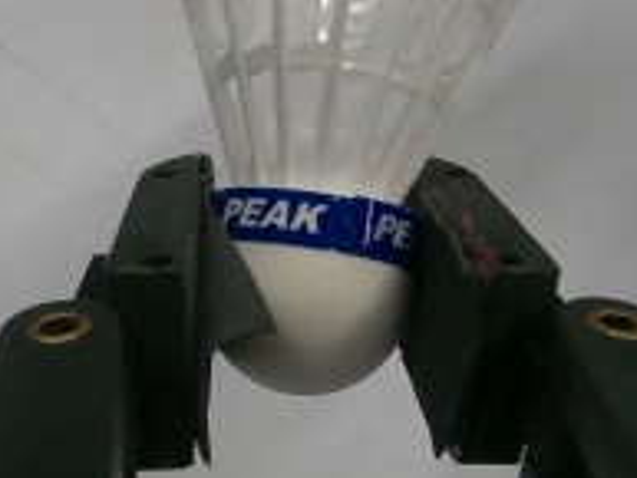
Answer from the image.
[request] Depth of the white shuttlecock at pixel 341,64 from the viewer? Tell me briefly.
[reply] The camera sees the white shuttlecock at pixel 341,64 at a depth of 3.6 in.
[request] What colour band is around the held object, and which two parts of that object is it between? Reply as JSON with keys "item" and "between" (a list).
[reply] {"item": "blue band", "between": ["clear plastic skirt", "white rounded base"]}
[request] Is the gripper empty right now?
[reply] No, it's holding something between its jaws.
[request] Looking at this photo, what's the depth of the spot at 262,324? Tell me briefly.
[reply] Seen from the camera, the spot at 262,324 lies at a depth of 3.7 in.
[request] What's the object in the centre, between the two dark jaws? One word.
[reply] Shuttlecock
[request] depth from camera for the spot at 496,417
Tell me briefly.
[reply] The distance from the camera to the spot at 496,417 is 3.5 in.
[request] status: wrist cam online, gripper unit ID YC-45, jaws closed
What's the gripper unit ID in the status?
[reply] It's YC-45.
